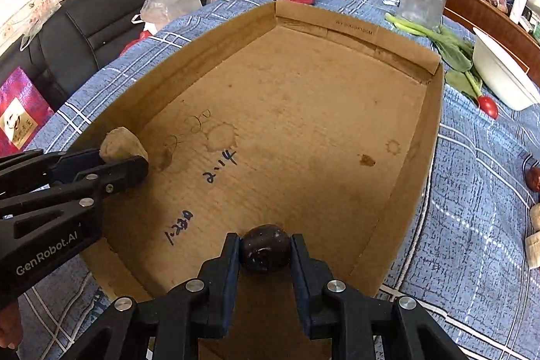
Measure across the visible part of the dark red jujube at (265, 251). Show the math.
Real span ≈ 2.5 cm
Opposite edges: (265, 224), (265, 273)
Apparent span = 273 - 224 = 49 px
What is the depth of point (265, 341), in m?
0.105
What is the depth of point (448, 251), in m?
0.118
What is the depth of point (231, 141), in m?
0.167
